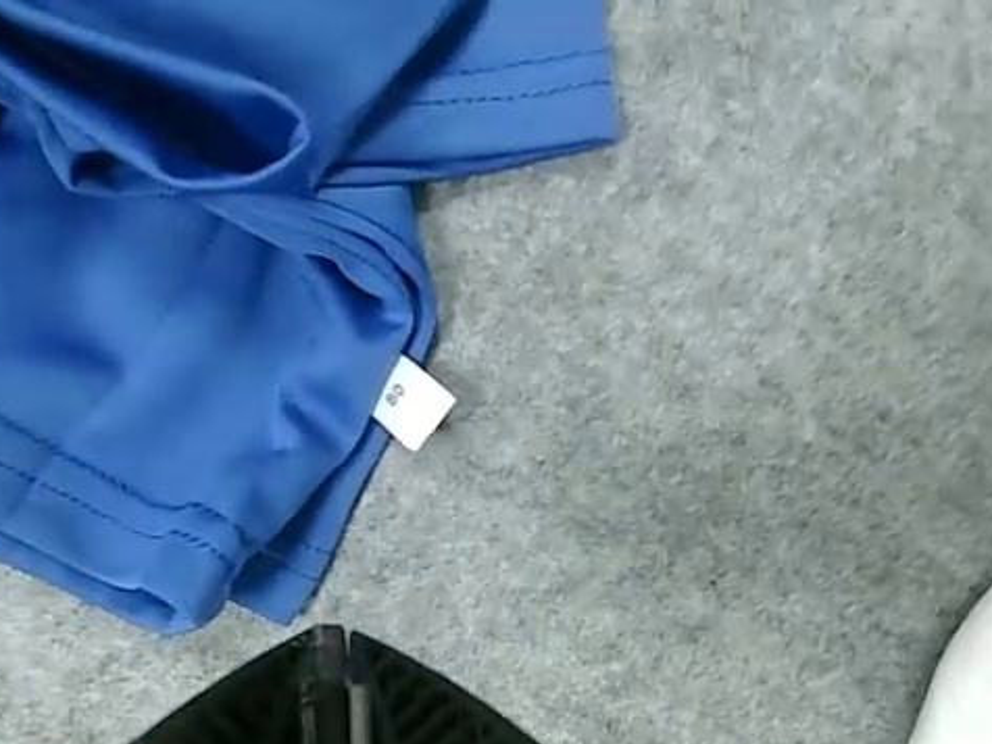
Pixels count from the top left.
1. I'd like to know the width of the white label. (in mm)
14
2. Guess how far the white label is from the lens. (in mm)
189
